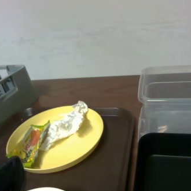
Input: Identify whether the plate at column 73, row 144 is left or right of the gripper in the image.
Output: left
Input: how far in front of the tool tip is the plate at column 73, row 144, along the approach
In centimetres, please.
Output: 22 cm
